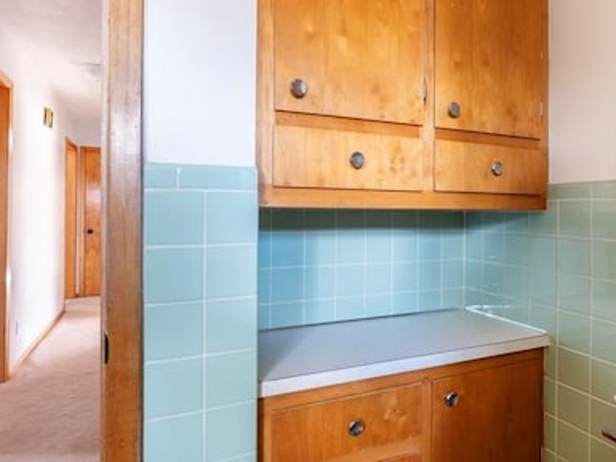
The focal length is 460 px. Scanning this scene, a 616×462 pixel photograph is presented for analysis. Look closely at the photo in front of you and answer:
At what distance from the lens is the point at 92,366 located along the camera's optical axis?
368 cm

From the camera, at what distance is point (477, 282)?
5.60ft

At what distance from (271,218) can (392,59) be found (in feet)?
2.11

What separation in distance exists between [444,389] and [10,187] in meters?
3.24

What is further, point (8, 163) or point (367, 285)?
point (8, 163)

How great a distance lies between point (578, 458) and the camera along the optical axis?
4.23 ft

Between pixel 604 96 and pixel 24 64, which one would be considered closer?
pixel 604 96

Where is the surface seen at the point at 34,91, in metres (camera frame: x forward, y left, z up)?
(4.02, 2.21, 1.15)

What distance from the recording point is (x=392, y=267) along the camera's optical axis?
5.51ft

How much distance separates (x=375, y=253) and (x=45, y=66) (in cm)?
379

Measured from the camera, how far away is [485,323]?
59.7 inches

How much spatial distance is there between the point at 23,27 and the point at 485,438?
3.76 metres

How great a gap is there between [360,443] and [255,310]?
0.44 metres

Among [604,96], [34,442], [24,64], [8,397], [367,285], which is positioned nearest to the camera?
[604,96]

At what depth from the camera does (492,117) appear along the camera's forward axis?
1314mm

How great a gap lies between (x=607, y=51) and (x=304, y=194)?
0.94 metres

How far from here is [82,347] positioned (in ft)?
13.8

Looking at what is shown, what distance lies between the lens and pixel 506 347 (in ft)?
4.30

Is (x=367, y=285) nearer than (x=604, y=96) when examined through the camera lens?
No

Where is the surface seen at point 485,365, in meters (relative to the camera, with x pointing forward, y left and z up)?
(1.29, -0.51, -0.38)

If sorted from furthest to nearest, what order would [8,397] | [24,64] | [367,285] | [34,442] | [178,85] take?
[24,64], [8,397], [34,442], [367,285], [178,85]

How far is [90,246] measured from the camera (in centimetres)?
647

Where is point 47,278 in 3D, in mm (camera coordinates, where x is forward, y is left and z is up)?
(4713, 2424, -440)
